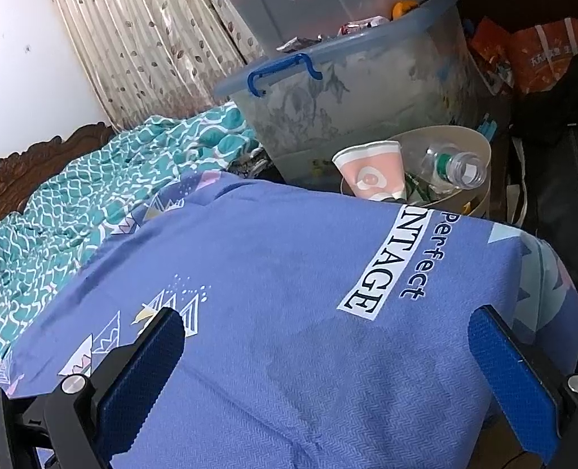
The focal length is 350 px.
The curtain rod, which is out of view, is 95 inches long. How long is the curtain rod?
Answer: 95 inches
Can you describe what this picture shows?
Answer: A gripper's two fingers reach over a bed with printed fabric, with a bin holding a cup and a plastic bottle and a large clear storage tub beyond it.
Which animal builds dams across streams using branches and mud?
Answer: Beavers build dams across streams with branches and mud.
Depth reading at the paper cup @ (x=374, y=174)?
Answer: Roughly 0.414m.
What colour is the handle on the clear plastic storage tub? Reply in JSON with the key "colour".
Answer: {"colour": "blue"}
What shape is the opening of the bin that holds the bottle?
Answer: The opening of the bin is round.
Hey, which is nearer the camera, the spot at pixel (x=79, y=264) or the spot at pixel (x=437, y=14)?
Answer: The spot at pixel (x=437, y=14).
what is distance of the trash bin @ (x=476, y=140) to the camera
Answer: Roughly 0.426m.
